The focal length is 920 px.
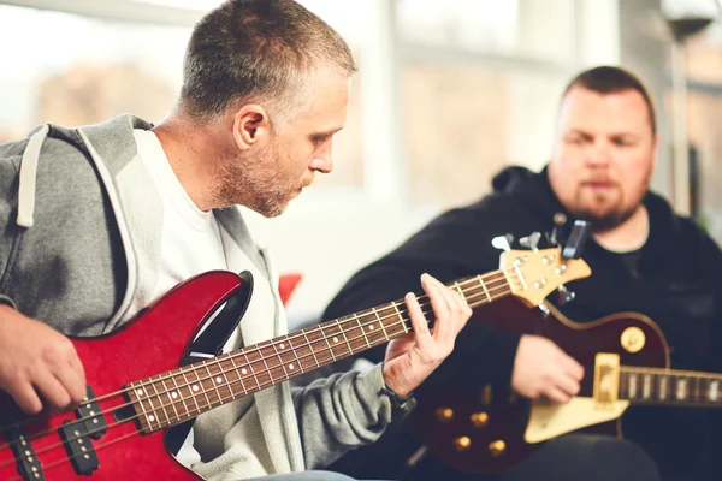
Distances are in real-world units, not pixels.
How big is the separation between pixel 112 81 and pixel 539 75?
195cm

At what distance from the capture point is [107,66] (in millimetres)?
2674

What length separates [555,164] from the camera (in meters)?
2.27

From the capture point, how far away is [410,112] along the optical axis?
3.64 metres

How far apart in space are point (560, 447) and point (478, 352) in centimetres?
26

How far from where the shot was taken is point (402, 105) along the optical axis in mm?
3293

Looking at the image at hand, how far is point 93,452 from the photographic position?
109cm

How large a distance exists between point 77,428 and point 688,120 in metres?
3.78

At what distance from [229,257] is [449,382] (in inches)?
25.0

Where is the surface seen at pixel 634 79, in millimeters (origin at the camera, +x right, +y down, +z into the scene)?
(698, -410, 2346)

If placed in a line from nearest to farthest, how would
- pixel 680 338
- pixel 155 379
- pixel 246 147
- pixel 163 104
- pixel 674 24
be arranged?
pixel 155 379, pixel 246 147, pixel 680 338, pixel 163 104, pixel 674 24

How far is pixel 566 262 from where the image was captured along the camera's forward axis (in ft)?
5.64

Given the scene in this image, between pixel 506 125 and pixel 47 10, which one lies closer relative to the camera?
pixel 47 10

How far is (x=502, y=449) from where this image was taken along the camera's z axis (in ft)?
6.19

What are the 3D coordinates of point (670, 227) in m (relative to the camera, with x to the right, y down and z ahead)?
(0.78, -0.03, 2.31)

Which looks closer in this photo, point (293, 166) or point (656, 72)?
point (293, 166)

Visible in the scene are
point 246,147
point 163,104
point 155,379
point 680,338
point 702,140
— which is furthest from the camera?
point 702,140

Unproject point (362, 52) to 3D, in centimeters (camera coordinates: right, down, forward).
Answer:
(1, -66, 324)

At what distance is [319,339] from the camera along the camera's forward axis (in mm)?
1379

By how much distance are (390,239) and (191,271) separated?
71.7 inches

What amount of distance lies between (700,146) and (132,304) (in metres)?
4.02

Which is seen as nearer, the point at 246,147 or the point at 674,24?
the point at 246,147

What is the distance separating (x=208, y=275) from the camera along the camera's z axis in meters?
1.25
